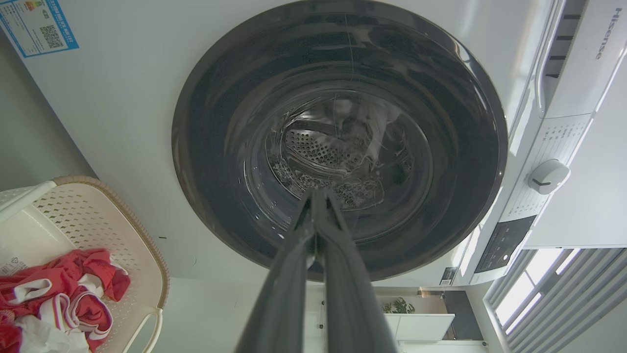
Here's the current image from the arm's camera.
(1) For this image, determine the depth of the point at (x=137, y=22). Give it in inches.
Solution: About 11.1 in
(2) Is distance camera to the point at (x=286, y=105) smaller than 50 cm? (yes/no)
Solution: Yes
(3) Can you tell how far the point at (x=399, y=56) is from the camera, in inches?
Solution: About 10.4 in
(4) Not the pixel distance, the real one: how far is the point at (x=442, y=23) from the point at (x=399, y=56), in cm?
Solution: About 5.7 cm
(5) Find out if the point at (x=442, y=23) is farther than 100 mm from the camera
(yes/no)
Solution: Yes
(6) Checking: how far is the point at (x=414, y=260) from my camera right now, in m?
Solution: About 0.458 m
